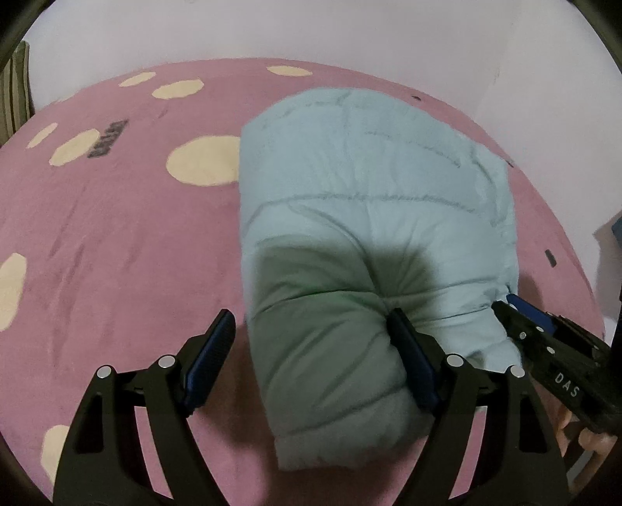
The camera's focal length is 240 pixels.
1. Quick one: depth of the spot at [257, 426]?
Depth: 111 millimeters.
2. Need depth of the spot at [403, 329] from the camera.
Depth: 94 millimeters.
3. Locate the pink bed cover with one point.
[117, 253]
